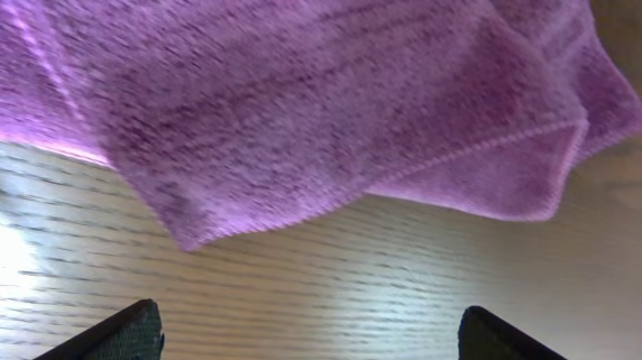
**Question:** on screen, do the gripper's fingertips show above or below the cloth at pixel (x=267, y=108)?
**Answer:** below

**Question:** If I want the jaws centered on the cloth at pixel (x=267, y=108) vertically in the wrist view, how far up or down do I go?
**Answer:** 2.0 inches up

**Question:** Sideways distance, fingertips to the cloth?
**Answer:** 0.5 inches left

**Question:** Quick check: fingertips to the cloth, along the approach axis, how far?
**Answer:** 1.8 inches

